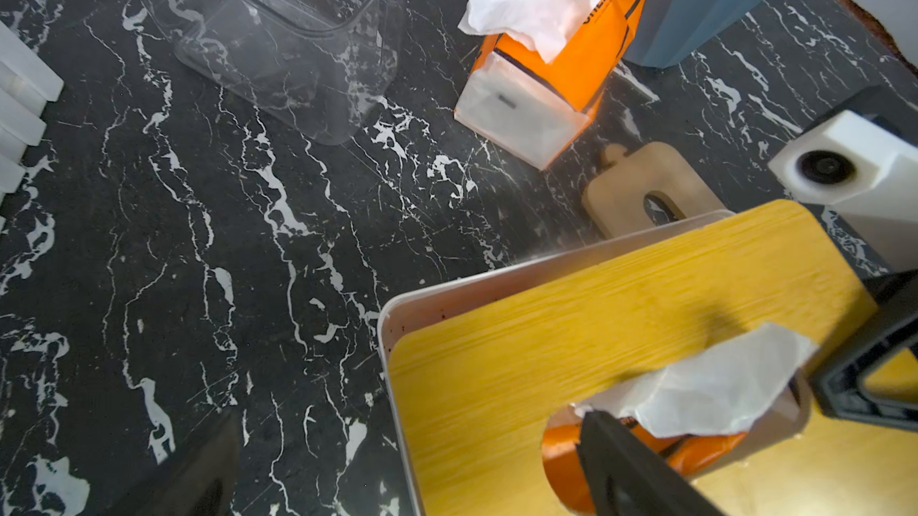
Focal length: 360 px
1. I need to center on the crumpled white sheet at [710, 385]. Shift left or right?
Right.
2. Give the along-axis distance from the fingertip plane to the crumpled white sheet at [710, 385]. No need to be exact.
About 4 centimeters.
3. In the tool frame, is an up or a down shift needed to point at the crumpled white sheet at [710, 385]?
Down.
